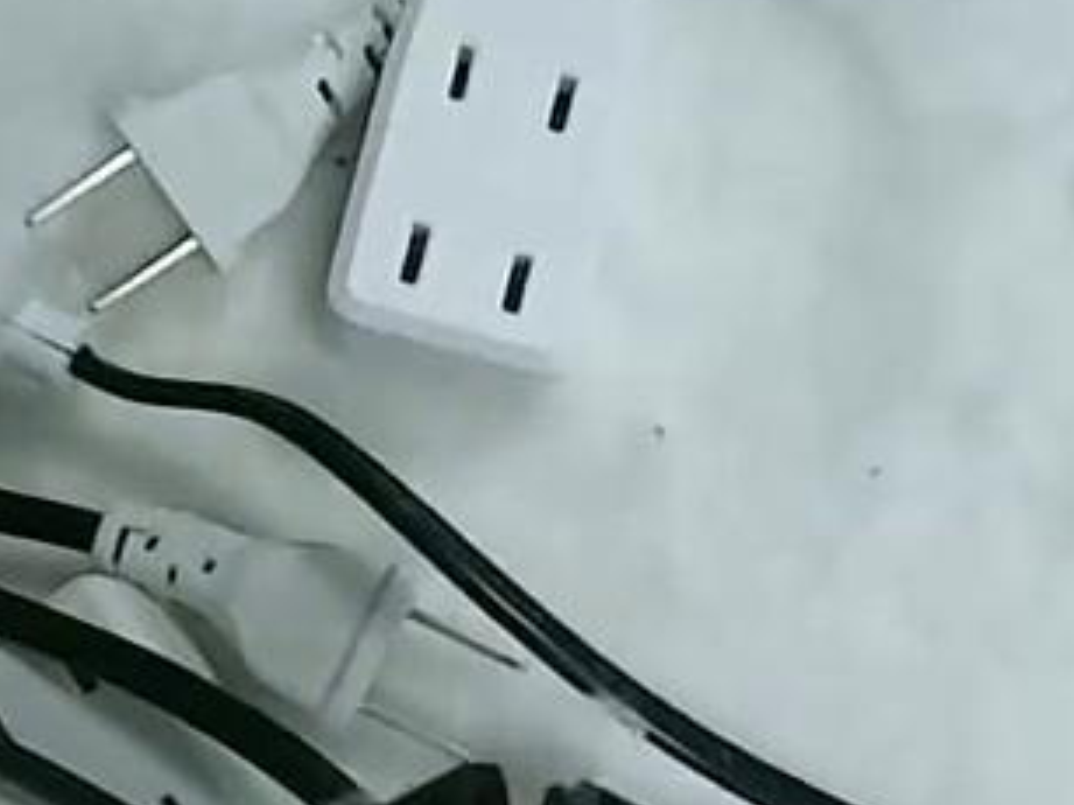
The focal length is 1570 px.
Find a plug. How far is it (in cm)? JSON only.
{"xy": [467, 250], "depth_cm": 17.7}
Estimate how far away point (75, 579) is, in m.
0.185
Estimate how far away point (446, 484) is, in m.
0.196
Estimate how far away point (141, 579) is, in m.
0.187
